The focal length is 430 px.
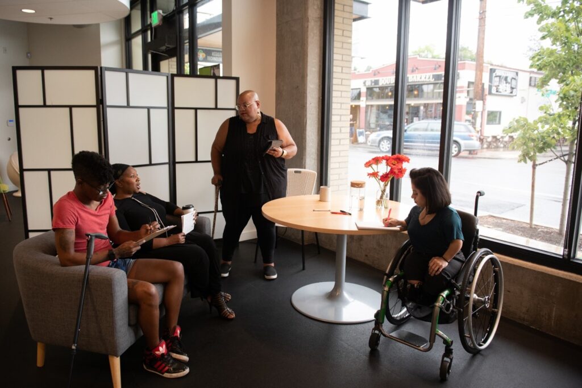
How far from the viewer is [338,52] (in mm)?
4398

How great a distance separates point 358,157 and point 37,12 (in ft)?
16.9

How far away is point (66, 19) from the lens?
6.69 m

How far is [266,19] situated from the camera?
464 centimetres

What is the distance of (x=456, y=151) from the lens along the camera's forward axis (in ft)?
11.1

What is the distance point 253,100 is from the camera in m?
3.39

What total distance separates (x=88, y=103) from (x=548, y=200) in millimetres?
3667

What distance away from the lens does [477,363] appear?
244cm

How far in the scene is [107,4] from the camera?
19.0ft

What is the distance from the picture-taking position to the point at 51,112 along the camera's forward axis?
3609 mm

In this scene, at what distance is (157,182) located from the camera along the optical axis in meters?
4.19

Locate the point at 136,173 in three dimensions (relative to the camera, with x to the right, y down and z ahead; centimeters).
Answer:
(-100, -13, 274)

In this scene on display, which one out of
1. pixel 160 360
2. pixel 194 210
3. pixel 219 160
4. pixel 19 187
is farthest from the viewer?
pixel 19 187

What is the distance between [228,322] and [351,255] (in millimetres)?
1708

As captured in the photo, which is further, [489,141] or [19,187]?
[19,187]

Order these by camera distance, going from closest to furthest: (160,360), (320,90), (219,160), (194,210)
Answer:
(160,360) < (194,210) < (219,160) < (320,90)

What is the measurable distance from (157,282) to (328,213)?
1.21 metres

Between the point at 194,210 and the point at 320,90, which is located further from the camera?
the point at 320,90

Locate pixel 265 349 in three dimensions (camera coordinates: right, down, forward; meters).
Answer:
(-0.16, 0.94, 2.57)

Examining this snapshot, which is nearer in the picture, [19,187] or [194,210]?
[194,210]

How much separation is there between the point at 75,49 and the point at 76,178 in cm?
788

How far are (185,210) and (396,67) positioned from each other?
224 centimetres

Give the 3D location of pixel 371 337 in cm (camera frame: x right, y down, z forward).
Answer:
(48, 85, 254)
